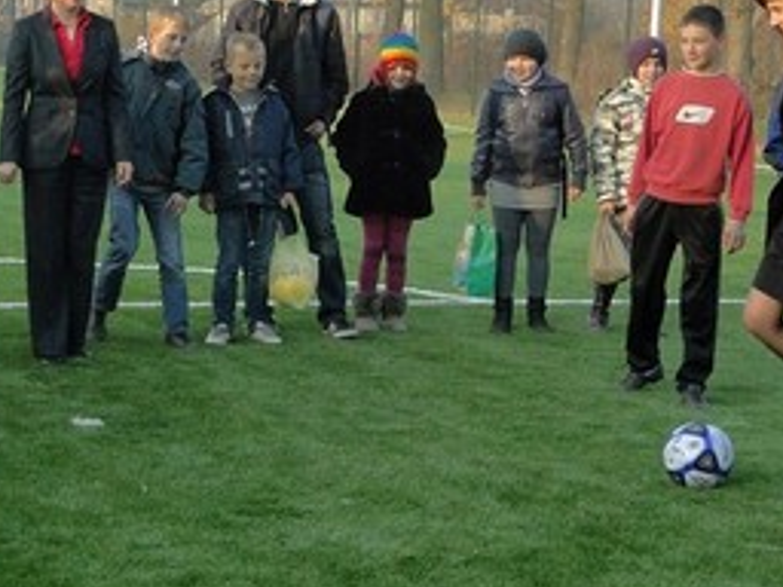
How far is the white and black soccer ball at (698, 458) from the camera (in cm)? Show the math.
Opposite edges: (661, 454), (735, 454)
True size ≈ 26.8 cm
Apparent size = 735 - 661 = 74 px
Focal length ≈ 1950 px
Depth = focal length · true size / apparent size = 1950 · 26.8 / 74 = 706.2 cm
